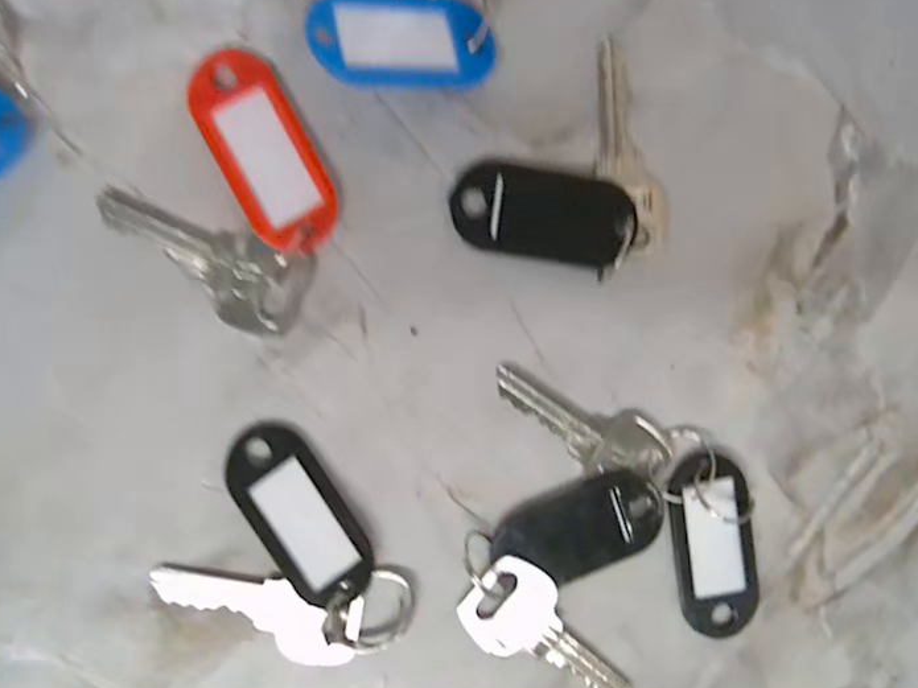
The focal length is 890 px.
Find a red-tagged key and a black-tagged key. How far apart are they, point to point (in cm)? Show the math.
Red-tagged key: pixel (256, 137), depth ≈ 21.7 cm
Black-tagged key: pixel (283, 490), depth ≈ 22.4 cm
Difference across the image ≈ 8.0 cm
Depth difference = 22.4 − 21.7 = 0.7 cm
Distance = √(difference across the image² + depth difference²) = √(8.0² + 0.7²) = 8.0 cm
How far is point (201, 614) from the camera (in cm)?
22.7
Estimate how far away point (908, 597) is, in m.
0.256
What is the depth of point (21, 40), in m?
0.211
